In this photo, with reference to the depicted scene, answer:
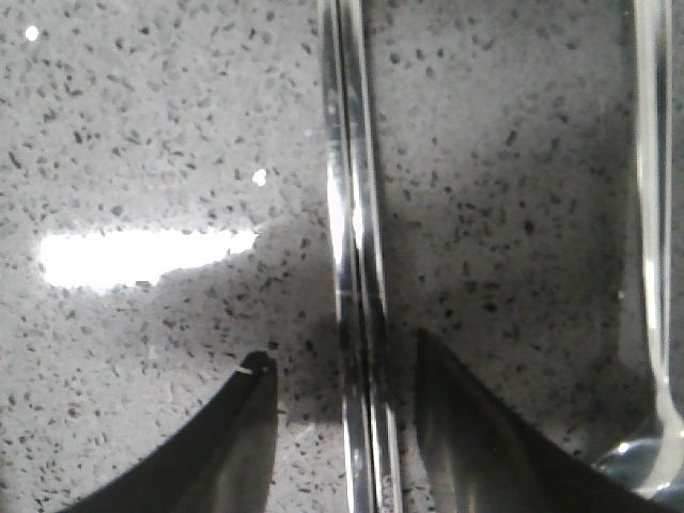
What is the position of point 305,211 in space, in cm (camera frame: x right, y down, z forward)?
(-0.8, -0.8, 12.1)

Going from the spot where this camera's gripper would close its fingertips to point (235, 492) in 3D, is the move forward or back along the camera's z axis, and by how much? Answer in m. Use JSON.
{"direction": "back", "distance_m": 0.036}

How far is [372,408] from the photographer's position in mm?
131

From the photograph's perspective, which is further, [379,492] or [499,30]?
[379,492]

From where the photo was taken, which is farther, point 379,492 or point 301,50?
point 379,492

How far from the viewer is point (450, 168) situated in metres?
0.118

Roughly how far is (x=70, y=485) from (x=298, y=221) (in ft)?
0.307

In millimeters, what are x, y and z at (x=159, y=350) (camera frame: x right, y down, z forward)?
(-44, 26, 130)

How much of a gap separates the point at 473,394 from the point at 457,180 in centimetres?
4.9

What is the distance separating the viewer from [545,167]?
0.117 meters

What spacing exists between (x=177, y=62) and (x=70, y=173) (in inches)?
1.40

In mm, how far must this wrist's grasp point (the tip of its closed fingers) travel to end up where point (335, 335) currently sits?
15

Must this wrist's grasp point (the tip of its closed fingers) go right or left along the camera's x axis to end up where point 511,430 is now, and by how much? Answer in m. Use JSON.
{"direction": "right", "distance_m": 0.023}

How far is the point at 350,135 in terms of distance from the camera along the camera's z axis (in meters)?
0.116

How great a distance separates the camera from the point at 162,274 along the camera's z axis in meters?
0.125

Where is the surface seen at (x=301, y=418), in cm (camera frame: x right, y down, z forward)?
(-0.9, 4.4, 13.3)

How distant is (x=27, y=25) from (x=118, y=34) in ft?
0.064

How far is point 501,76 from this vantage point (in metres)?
0.113

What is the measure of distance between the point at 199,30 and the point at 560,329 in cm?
10.6

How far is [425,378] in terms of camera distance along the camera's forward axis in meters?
0.105

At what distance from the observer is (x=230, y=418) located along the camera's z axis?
8.5cm

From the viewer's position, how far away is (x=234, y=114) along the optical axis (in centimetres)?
11.7

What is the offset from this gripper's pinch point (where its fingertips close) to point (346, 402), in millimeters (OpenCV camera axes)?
(-1, 7, 15)

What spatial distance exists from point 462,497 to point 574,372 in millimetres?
58
